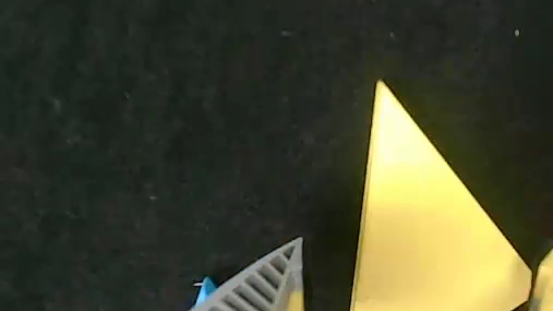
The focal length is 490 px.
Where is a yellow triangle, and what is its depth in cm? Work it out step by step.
Position in the image: (440, 273)
Endpoints: (358, 250), (529, 271)
Size in pixels = √((529 − 358)² + (271 − 250)²) = 172 px
True size ≈ 4.1 cm
Distance from the camera = focal length × true size / size in pixels = 490 × 4.1 / 172 = 11.7 cm
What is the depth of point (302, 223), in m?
0.119
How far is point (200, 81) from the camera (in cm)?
10.6
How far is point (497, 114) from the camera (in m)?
0.111
